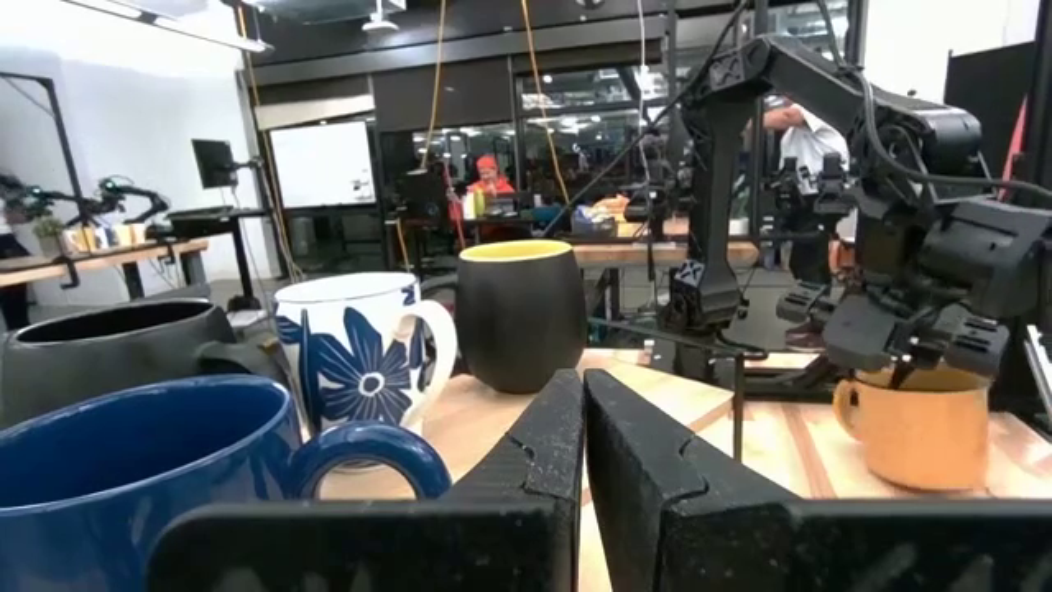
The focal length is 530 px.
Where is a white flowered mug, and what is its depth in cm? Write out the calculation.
Location: (352, 318)
Edge pixels: (286, 354), (456, 354)
Apparent size = 456 − 286 = 170 px
Actual size ≈ 9.1 cm
Depth = focal length × actual size / apparent size = 530 × 9.1 / 170 = 28.4 cm
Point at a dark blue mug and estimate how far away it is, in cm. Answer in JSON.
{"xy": [170, 446], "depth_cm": 20.0}
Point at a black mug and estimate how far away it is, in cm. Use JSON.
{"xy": [83, 356], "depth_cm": 19.7}
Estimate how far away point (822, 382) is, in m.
0.702
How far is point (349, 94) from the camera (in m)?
4.868
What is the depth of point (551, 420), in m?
0.081
